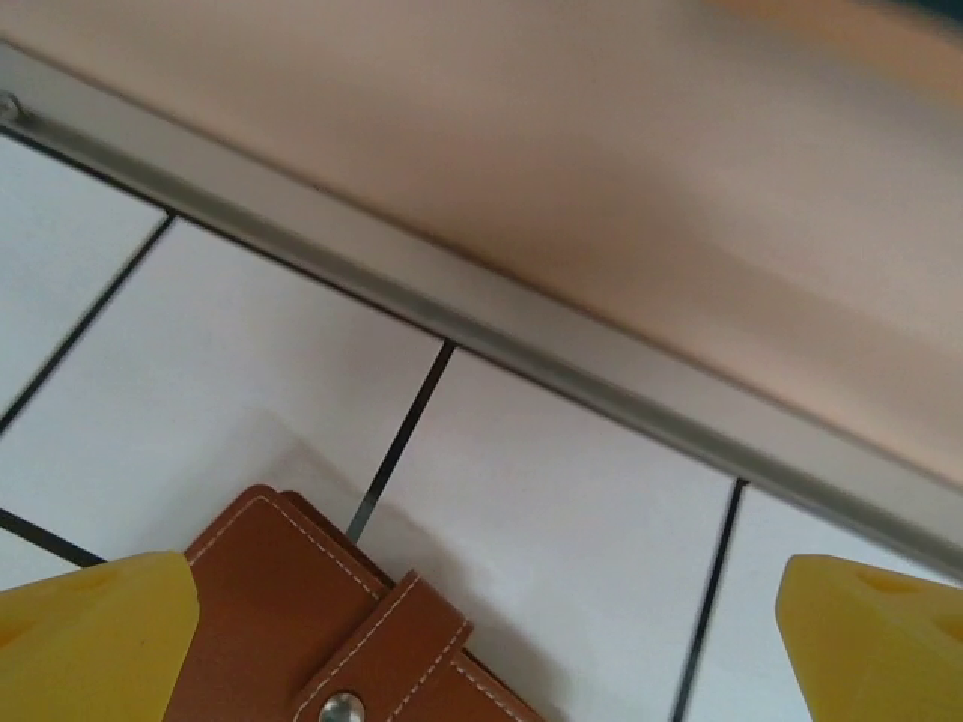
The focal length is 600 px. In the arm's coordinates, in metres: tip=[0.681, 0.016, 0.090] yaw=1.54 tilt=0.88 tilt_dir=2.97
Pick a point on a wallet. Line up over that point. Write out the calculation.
Wallet: at (306, 632)
Where the gripper would land: (447, 595)
Error right in the image ≈ -0.033 m
Error up in the image ≈ -0.008 m
Image right, in the arm's axes = (cos(yaw), sin(yaw)) = (cos(1.54), sin(1.54)) = (0.031, 1.000)
Image up, in the arm's axes = (-sin(yaw), cos(yaw)) = (-1.000, 0.031)
Move = error right × image right + error up × image up = -0.033 × (0.031, 1.000) + (-0.008) × (-1.000, 0.031) = (0.007, -0.033) m
Target = tip + move = (0.681, 0.016) + (0.007, -0.033) = (0.688, -0.017) m
Distance to move = √(0.007² + (-0.033)²) = 0.034 m
Already lined up (within 0.02 m)? 0.034 ≥ 0.02, so no
